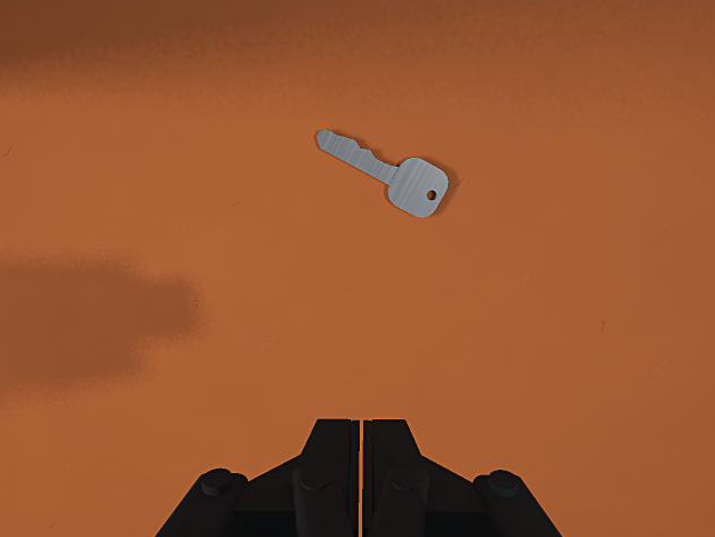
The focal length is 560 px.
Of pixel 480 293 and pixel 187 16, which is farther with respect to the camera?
pixel 480 293

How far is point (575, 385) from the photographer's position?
0.804ft

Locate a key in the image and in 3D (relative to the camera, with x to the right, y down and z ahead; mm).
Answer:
(400, 178), at (17, -35, 216)

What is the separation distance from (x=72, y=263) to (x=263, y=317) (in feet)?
0.259

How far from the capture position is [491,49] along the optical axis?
20.5 centimetres

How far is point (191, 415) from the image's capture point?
0.248m

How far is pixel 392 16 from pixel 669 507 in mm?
256

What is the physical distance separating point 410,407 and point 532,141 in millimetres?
124

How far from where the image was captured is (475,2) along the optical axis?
0.201m

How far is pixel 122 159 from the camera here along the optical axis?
21.6cm

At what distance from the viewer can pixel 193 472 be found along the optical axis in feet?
0.842

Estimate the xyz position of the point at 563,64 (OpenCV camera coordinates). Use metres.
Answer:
(0.077, -0.076, 0.207)

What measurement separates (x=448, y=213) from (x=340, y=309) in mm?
59

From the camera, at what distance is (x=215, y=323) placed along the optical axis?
0.236 m

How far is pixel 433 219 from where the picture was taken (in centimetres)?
22.3

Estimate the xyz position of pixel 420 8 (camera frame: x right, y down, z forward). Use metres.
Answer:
(0.023, -0.093, 0.201)
